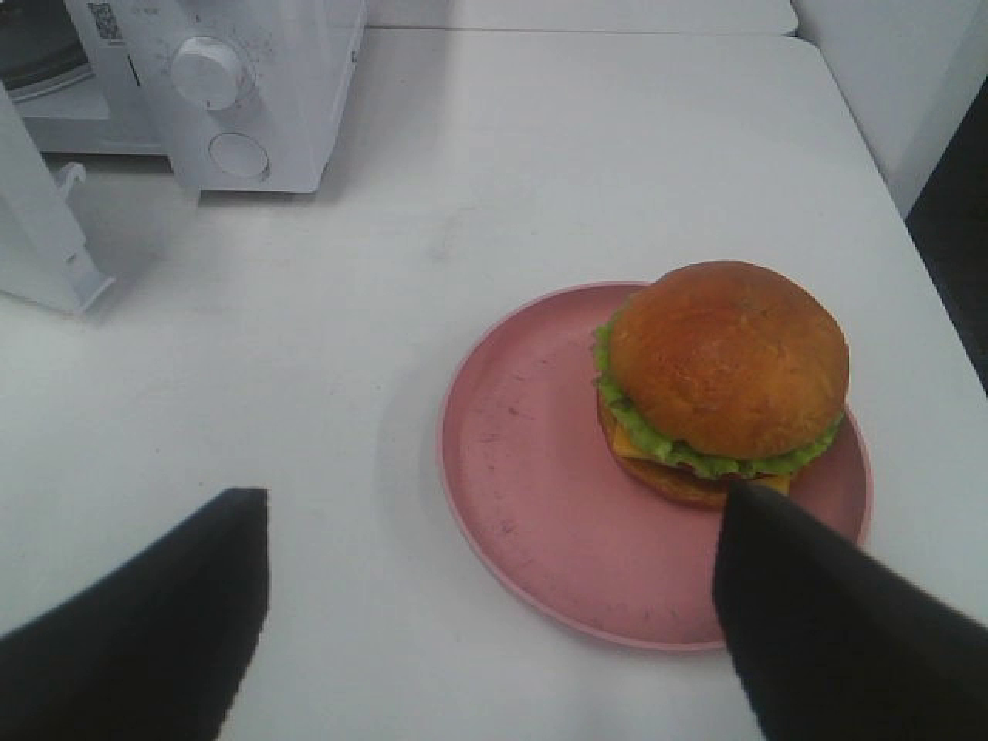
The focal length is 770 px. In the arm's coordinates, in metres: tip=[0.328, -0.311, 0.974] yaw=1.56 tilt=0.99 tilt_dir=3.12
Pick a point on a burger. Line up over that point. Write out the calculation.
Burger: pixel (723, 383)
Where the gripper would land: below the picture
Error right in the picture ≈ 0.103 m
Error up in the picture ≈ 0.129 m
Picture right, in the arm's axes = (cos(yaw), sin(yaw)) = (cos(1.56), sin(1.56)) = (0.011, 1.000)
Picture up, in the arm's axes = (-sin(yaw), cos(yaw)) = (-1.000, 0.011)
Move = error right * picture right + error up * picture up = 0.103 * (0.011, 1.000) + 0.129 * (-1.000, 0.011) = (-0.128, 0.104) m
Target = tip + move = (0.328, -0.311) + (-0.128, 0.104) = (0.200, -0.207) m
Distance to move = sqrt((-0.128)^2 + 0.104^2) = 0.165 m
Lined up before the move (within 0.02 m)? 0.165 >= 0.02, so no
